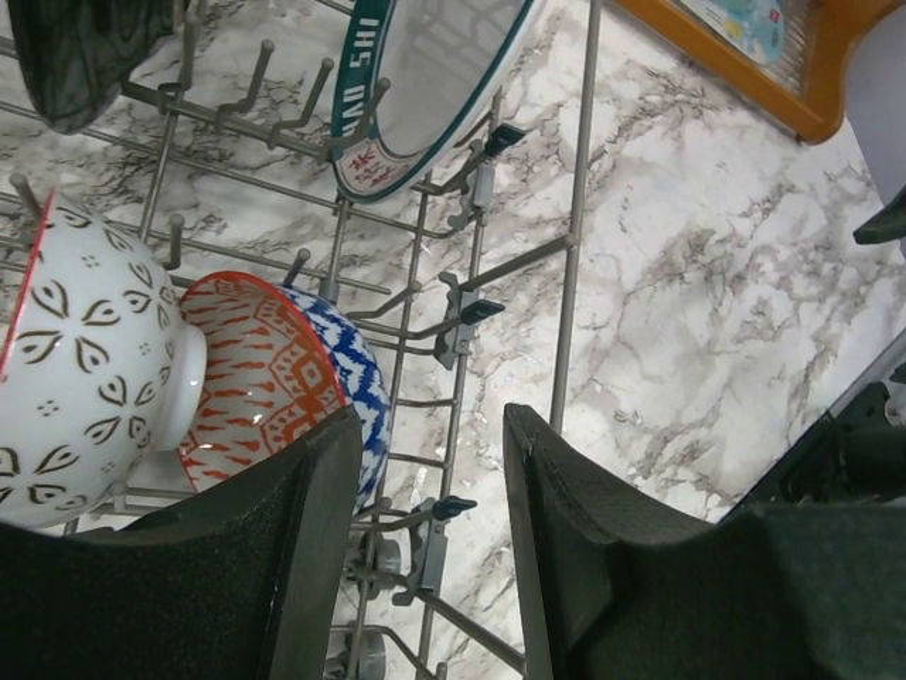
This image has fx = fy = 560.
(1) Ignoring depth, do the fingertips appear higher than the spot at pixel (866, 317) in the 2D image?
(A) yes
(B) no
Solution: B
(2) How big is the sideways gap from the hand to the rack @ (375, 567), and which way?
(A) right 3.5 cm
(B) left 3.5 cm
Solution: B
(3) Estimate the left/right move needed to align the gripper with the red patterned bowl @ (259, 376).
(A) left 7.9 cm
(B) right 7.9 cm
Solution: A
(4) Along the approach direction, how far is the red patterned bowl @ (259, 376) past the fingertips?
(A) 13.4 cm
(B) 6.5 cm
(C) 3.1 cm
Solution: B
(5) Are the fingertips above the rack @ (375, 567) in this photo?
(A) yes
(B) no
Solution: A
